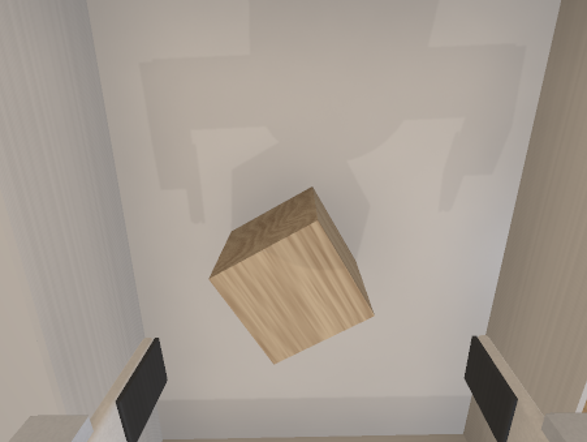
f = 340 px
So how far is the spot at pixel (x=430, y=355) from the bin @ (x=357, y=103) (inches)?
Just about 5.9 in.

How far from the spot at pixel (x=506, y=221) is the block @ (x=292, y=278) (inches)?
~4.7 in

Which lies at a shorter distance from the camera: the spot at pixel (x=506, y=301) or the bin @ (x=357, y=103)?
the bin @ (x=357, y=103)

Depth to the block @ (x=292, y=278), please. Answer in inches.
About 5.1 in.

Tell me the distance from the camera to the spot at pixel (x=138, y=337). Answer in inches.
It's 7.5 in away.

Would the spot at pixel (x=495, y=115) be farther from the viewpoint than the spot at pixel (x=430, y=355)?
No

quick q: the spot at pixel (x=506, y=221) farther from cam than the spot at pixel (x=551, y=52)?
Yes

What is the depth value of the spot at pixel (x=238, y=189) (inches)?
6.6 in, roughly.

